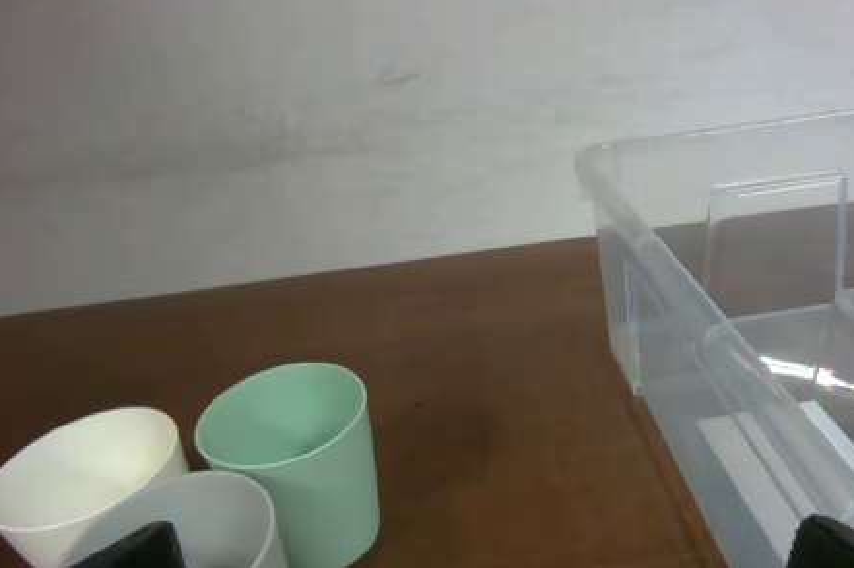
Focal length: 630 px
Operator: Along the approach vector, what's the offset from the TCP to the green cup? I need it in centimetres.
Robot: approx. 20.0 cm
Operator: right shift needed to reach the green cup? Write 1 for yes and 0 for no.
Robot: 0
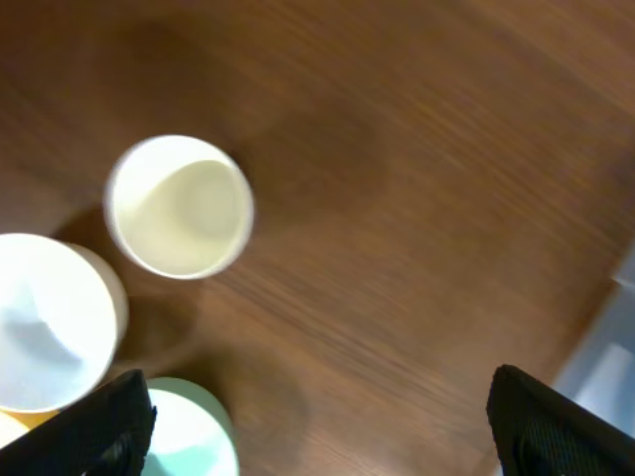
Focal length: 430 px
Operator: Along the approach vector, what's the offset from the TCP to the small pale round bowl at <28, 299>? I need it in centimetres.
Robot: approx. 19.3 cm
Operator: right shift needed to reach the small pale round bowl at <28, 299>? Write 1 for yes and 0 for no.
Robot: 0
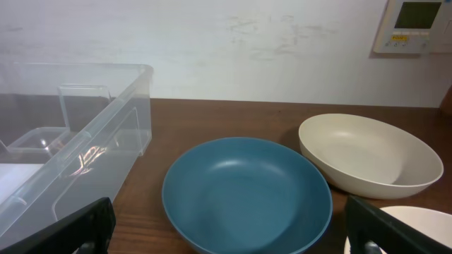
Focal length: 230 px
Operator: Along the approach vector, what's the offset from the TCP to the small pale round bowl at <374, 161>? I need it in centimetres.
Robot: approx. 27.0 cm
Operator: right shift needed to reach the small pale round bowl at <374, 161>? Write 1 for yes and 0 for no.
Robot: 1
